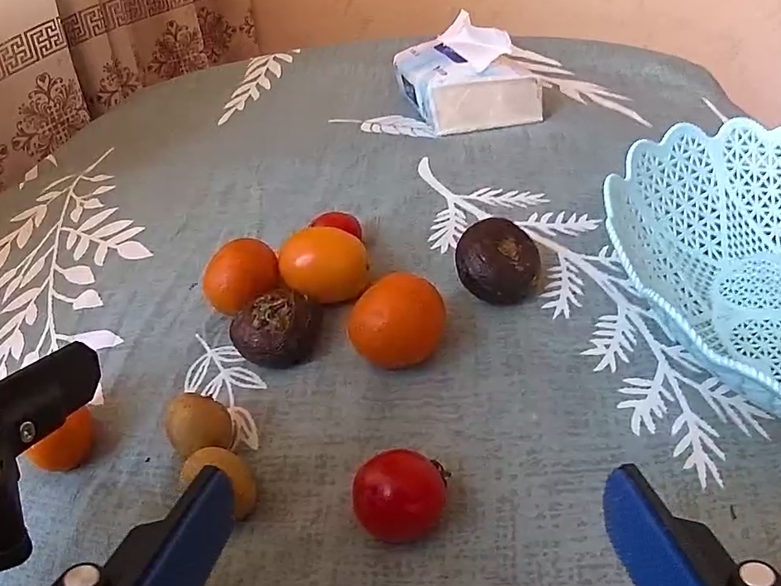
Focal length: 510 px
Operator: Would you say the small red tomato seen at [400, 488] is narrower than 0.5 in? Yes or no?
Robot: no
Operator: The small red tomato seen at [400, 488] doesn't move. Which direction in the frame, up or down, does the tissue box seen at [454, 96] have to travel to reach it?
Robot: down
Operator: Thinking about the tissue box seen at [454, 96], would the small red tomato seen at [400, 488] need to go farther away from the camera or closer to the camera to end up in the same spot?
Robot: farther
